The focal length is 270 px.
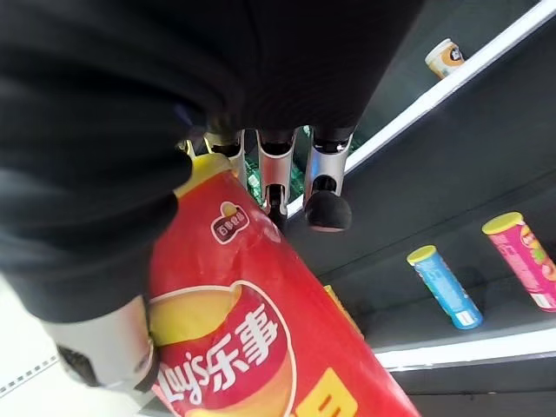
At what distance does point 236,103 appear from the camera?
7.4 centimetres

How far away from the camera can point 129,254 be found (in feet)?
0.198

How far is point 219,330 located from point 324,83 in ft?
0.248

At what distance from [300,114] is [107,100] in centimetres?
5.5

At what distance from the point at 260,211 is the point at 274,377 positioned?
5.6 centimetres

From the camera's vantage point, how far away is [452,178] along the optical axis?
555mm

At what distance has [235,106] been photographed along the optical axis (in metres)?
0.075

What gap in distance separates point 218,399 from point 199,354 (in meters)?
0.014

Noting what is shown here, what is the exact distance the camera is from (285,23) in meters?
0.047

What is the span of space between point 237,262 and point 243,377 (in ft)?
0.111

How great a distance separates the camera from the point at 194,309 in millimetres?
83

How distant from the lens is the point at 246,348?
0.083 metres

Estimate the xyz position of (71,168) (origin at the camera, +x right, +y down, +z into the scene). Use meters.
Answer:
(-0.033, -0.009, 0.047)

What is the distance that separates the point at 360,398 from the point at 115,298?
0.086m

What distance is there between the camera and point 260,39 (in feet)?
0.170

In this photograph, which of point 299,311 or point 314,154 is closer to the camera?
point 299,311

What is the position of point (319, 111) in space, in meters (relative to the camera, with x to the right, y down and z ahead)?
(0.017, -0.034, 0.085)

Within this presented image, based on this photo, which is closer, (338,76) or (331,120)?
(338,76)

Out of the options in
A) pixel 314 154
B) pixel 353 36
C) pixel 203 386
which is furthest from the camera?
pixel 314 154

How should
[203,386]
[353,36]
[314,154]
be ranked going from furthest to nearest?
[314,154] > [203,386] > [353,36]

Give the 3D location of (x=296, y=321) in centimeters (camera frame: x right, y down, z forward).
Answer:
(1.0, 3.3, 9.0)

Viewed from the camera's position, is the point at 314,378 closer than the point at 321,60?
No

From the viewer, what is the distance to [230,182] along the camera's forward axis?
101 mm
